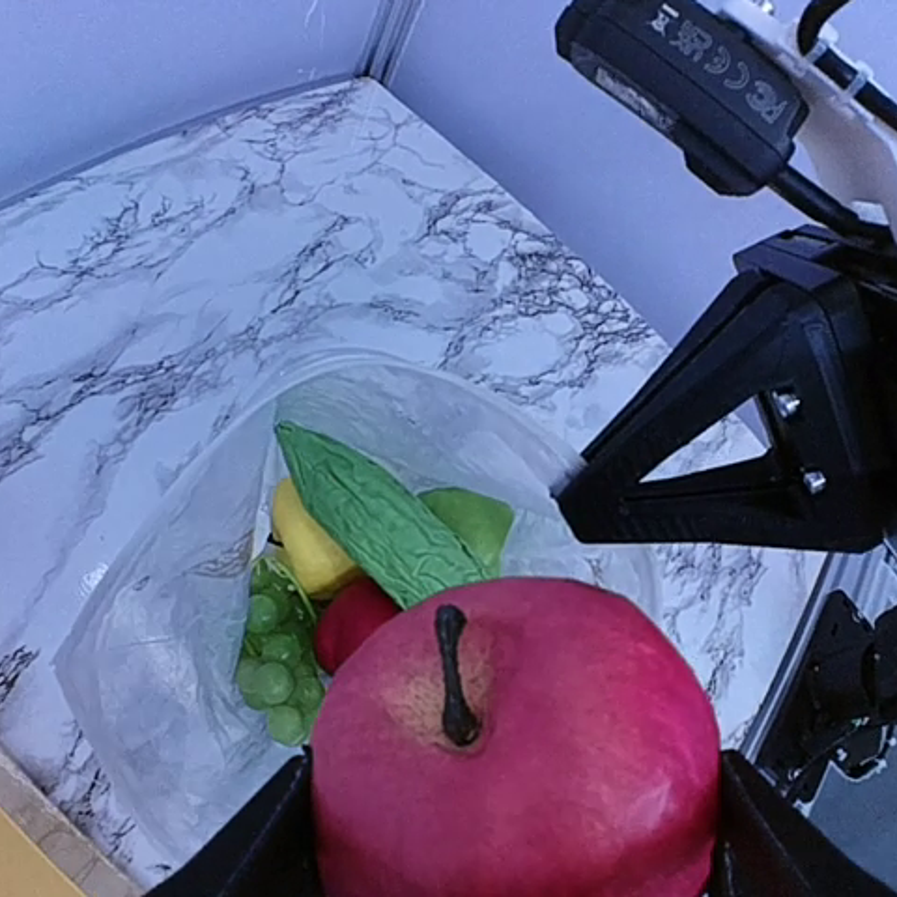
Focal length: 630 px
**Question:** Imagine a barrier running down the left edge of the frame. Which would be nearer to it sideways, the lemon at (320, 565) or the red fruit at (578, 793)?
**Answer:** The lemon

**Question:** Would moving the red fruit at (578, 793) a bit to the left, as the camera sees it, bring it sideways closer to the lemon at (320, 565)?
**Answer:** Yes

